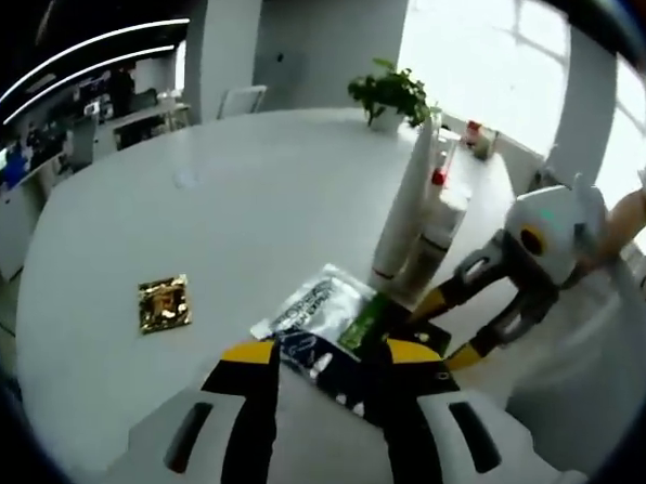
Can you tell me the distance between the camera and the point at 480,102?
4.931 feet

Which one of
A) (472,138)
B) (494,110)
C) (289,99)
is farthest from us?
(289,99)

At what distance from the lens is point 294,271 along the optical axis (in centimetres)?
25.3

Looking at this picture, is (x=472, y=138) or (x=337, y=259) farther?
(x=472, y=138)

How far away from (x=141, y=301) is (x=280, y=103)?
3419 millimetres

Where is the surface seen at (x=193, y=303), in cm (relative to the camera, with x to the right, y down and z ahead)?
(-13.2, 6.3, 20.2)

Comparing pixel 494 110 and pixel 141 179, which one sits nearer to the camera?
pixel 141 179

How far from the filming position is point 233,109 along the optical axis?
3.276ft

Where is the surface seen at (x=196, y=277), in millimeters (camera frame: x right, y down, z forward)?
(-141, 40, 227)

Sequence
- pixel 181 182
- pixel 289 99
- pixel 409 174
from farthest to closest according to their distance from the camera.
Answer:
pixel 289 99, pixel 181 182, pixel 409 174

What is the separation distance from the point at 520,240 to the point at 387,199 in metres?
0.290

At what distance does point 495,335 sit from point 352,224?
24.2 cm

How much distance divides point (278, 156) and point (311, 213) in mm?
261

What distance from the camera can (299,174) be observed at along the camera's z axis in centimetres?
45.0

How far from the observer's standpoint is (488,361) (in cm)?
17.3

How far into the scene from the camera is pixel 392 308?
0.221 meters

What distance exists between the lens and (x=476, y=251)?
18.5 centimetres

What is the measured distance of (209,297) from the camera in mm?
212

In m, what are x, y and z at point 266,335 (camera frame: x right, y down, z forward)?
(-0.051, 0.083, 0.189)

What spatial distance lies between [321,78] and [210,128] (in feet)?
7.557

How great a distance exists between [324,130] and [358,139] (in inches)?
5.64

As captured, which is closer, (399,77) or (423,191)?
(423,191)

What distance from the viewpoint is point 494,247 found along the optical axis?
0.170 metres
